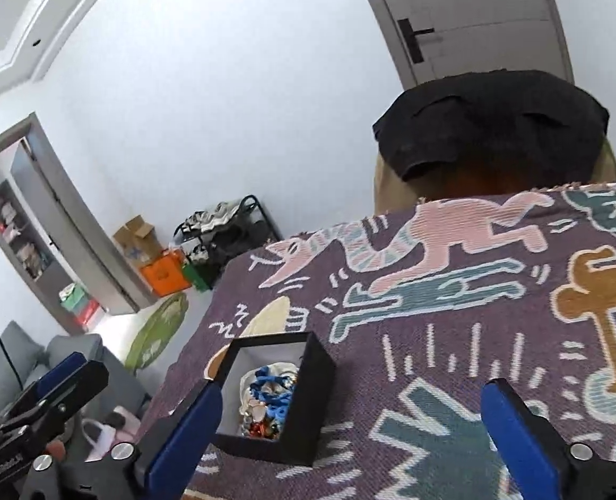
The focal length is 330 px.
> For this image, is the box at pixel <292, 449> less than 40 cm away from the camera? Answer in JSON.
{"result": true}
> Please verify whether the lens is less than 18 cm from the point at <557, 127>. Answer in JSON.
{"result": false}
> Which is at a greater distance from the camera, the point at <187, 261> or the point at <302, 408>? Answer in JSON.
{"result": "point at <187, 261>"}
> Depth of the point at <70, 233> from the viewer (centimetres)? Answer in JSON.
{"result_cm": 234.0}
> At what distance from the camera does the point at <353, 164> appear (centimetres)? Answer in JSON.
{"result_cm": 174.4}
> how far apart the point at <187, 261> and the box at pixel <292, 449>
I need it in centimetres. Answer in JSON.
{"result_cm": 220.2}
